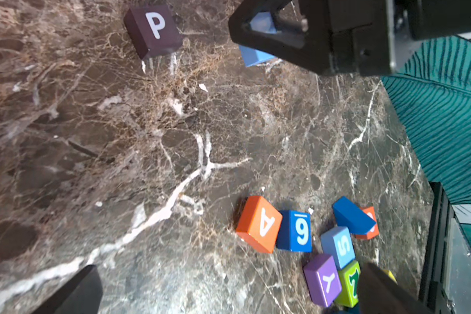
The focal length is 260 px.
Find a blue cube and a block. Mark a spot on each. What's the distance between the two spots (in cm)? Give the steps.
Blue cube: pixel (337, 238), depth ≈ 25.3 cm
Block: pixel (259, 224), depth ≈ 19.7 cm
Gap in the image plane ≈ 8.8 cm
Depth gap = 25.3 - 19.7 = 5.6 cm
Distance = √(gap in the image plane² + depth gap²) = √(8.8² + 5.6²) = 10.4 cm
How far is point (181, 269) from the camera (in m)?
0.169
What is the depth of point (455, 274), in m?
0.449
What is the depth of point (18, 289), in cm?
12.0
